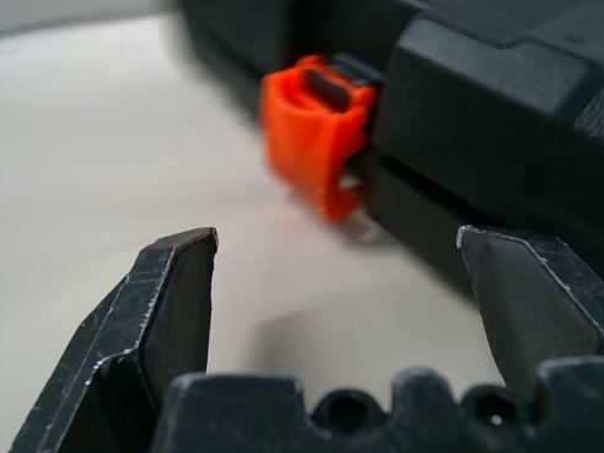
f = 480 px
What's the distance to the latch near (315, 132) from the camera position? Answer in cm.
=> 11.8 cm
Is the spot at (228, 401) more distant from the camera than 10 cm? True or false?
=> False
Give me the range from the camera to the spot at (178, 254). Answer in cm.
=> 8.1 cm
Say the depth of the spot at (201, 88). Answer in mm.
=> 192 mm
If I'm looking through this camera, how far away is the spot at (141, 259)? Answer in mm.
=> 79 mm
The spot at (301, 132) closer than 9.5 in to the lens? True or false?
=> True
